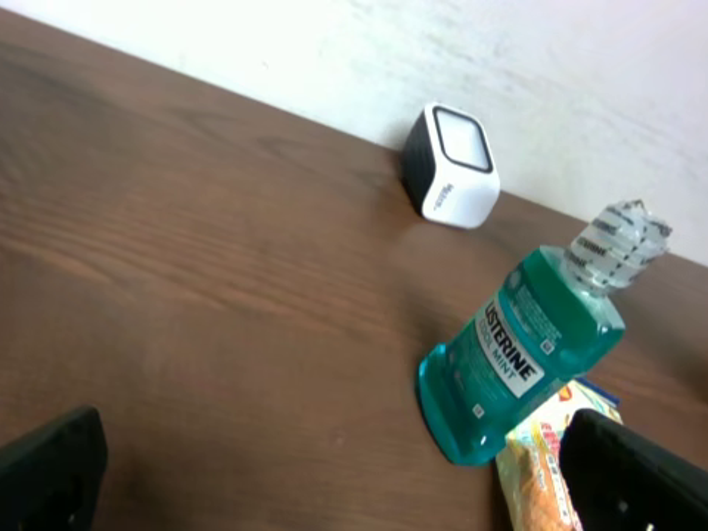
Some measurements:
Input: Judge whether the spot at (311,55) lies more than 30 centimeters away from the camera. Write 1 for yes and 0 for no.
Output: 1
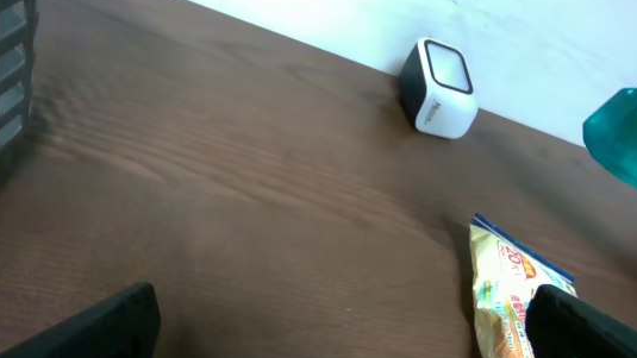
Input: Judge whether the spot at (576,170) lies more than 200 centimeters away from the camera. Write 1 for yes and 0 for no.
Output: 0
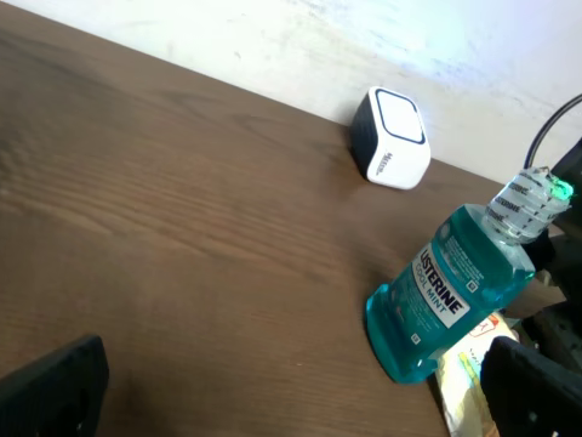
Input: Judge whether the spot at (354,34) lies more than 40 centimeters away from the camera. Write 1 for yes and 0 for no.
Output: 1
